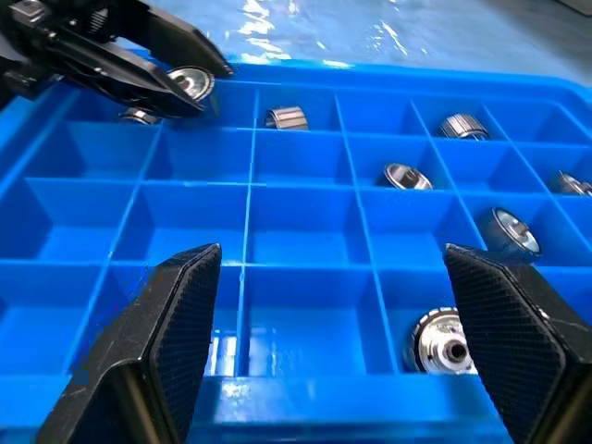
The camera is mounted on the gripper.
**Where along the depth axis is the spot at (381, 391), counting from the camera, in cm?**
About 9.9 cm

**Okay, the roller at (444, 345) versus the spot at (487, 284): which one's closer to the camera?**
The spot at (487, 284)

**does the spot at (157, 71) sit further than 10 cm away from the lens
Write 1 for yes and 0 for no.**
1

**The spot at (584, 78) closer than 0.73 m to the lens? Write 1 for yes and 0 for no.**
1

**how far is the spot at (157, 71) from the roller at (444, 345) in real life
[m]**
About 0.173 m

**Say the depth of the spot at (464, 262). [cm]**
About 9.1 cm

